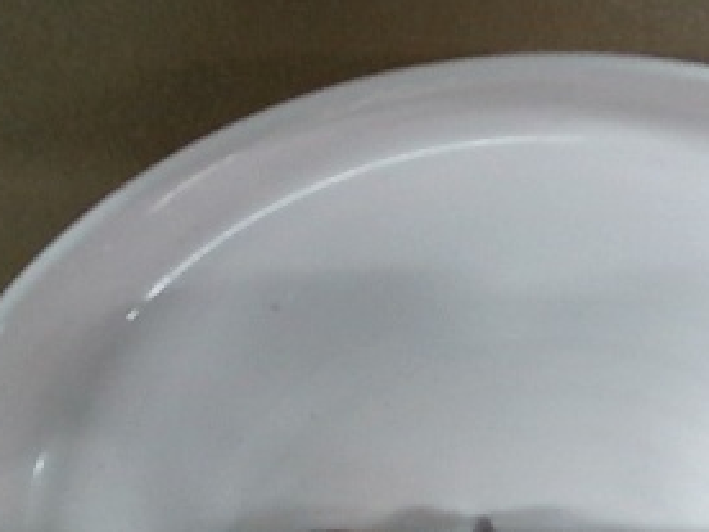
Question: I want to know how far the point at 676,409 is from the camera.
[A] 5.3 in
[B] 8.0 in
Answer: [A] 5.3 in

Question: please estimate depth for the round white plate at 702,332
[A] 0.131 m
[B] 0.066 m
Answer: [A] 0.131 m

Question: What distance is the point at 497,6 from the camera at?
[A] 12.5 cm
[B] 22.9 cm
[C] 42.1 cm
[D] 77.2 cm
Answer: [A] 12.5 cm

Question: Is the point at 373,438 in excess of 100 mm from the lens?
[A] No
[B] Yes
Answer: [B] Yes

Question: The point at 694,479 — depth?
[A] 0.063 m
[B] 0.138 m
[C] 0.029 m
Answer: [B] 0.138 m

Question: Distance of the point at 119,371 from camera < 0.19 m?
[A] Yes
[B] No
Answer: [A] Yes

